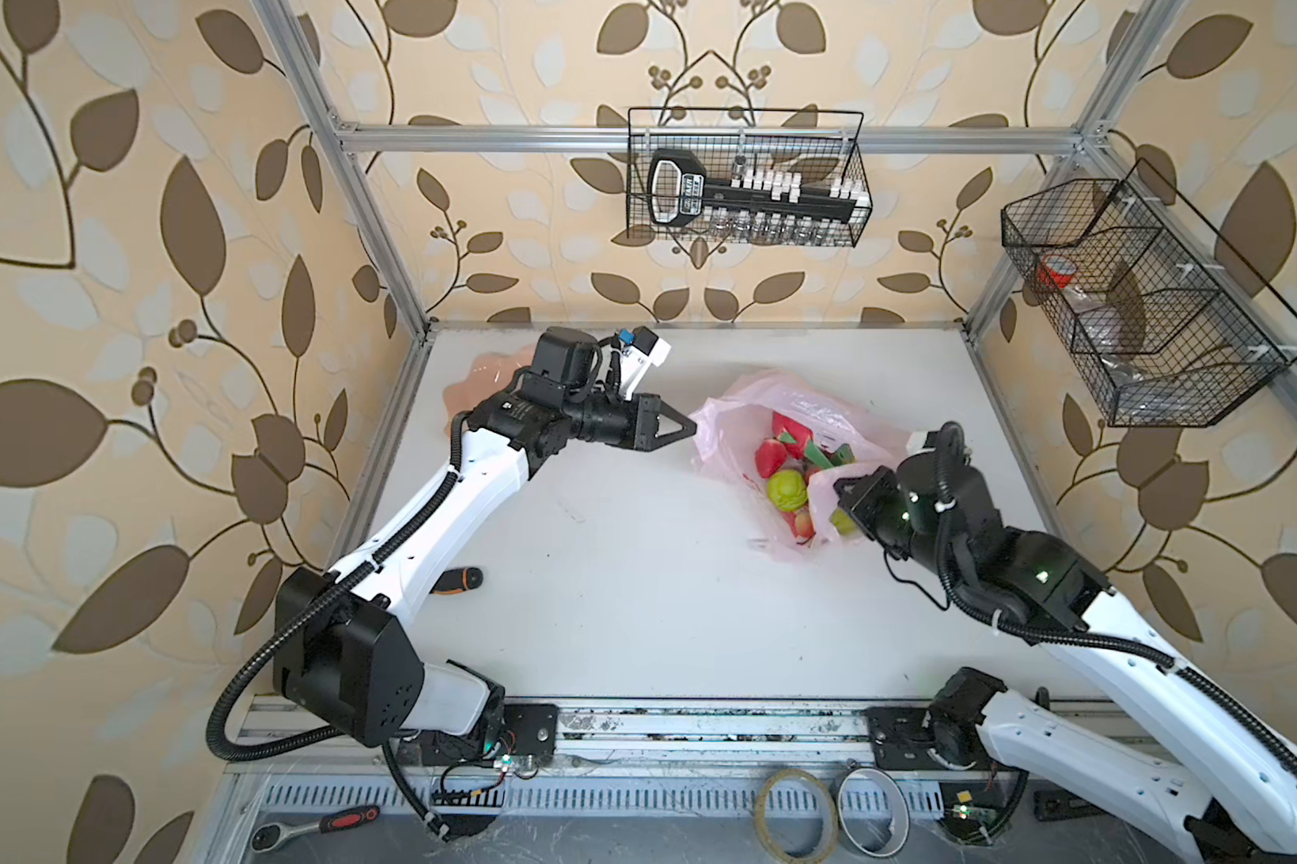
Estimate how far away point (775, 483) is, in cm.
93.2
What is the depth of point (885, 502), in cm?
62.5
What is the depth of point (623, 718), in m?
0.78
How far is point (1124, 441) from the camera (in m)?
0.88
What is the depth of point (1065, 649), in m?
0.46
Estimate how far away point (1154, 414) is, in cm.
67.3
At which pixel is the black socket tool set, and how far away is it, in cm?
(813, 214), 86.6 cm
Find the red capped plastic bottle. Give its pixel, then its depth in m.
(1051, 267), 0.887 m
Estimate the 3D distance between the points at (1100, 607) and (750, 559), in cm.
49.6
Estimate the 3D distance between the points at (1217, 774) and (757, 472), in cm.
60.4
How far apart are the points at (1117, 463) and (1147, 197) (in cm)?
39.0
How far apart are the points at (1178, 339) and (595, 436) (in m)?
0.74
